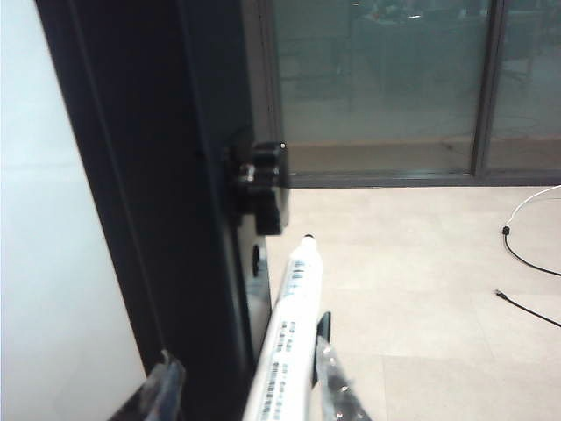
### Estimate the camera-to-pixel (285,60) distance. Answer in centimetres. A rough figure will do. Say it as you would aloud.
One hundred ninety-seven centimetres

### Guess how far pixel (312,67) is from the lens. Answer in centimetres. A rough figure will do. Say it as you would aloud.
One hundred ninety-eight centimetres

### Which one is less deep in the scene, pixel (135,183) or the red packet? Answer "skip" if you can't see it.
skip

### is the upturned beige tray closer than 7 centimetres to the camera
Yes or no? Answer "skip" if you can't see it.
skip

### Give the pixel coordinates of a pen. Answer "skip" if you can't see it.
(290,342)

